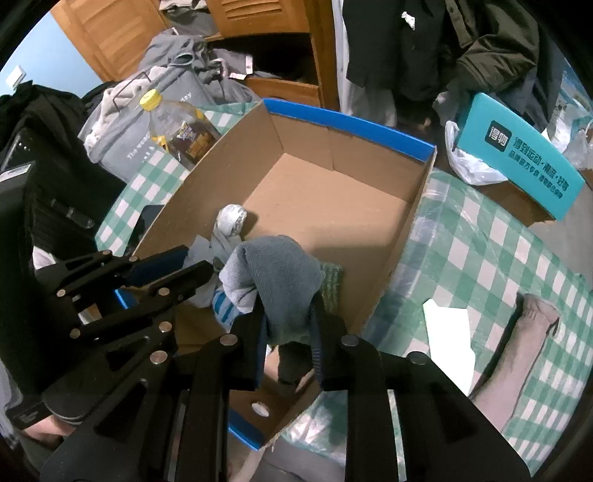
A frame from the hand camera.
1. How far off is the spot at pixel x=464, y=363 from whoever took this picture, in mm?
About 189 millimeters
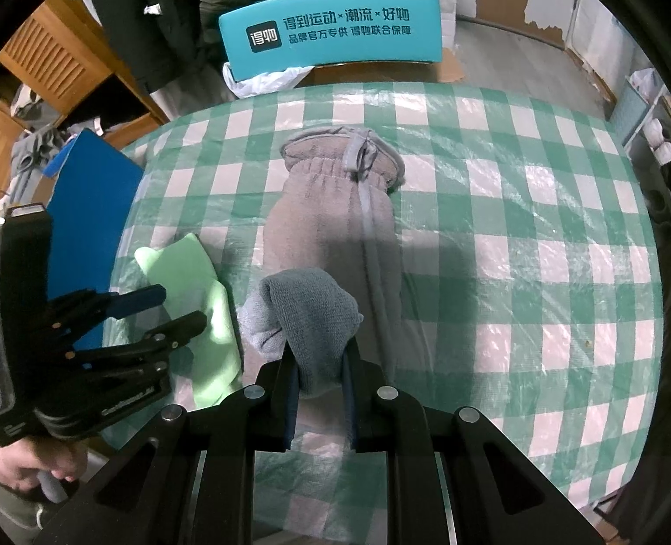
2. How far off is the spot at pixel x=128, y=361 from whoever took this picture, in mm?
About 114 millimeters
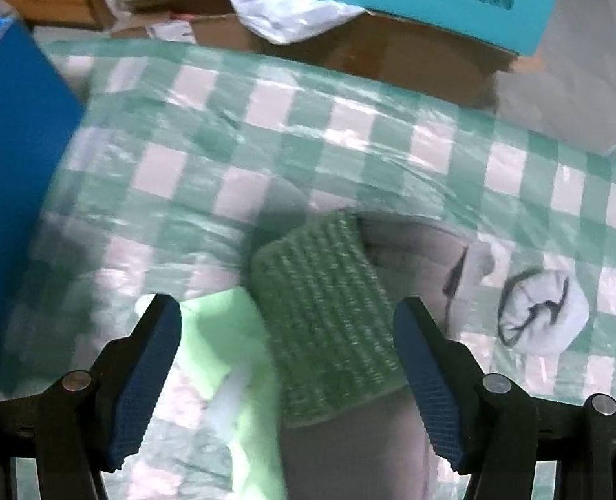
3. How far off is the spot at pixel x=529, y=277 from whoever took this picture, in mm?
About 260 millimeters
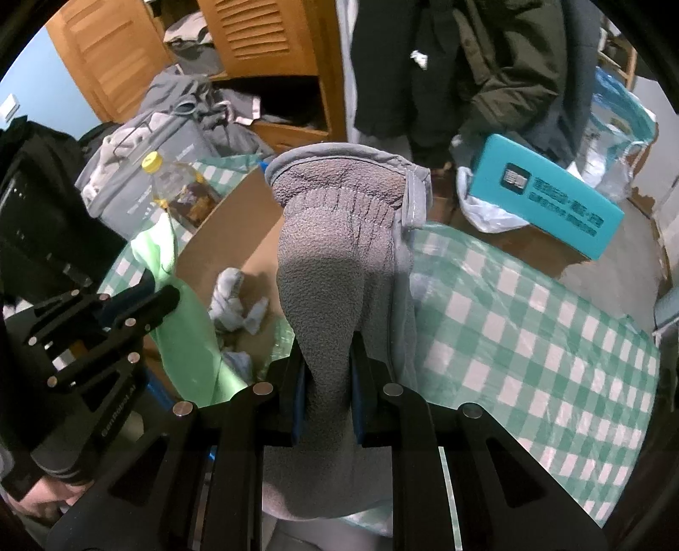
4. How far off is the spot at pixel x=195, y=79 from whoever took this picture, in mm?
About 602 millimeters
